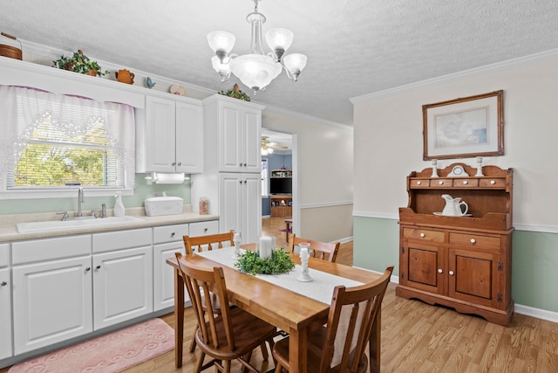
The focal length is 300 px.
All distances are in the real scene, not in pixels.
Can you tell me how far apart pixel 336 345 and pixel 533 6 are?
98.1 inches

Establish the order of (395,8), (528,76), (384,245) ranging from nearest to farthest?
1. (395,8)
2. (528,76)
3. (384,245)

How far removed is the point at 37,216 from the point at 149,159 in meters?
1.05

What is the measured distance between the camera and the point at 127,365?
2080mm

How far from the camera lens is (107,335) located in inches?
96.7

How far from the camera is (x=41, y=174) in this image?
2.64 metres

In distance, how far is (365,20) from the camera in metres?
2.17

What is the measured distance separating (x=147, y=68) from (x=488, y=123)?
11.7 feet

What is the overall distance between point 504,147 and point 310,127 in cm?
301

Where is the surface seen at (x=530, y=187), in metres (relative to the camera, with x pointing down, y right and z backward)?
(0.01, 2.42, -2.85)

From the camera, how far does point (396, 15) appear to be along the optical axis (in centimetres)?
210

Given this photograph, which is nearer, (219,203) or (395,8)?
(395,8)

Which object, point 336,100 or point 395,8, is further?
point 336,100

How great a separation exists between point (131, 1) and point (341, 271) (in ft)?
7.24

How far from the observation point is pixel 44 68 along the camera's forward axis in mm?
2396

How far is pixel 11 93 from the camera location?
237cm

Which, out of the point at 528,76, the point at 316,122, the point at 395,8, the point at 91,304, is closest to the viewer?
the point at 395,8

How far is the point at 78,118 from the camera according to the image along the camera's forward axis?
8.97ft

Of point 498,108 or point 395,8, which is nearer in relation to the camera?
point 395,8

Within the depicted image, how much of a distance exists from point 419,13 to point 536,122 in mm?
1743

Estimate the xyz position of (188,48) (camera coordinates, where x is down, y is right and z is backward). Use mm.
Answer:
(-1217, -797, -2611)

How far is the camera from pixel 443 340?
2.44 m

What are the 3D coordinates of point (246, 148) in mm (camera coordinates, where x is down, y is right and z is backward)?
(-451, -393, -3557)
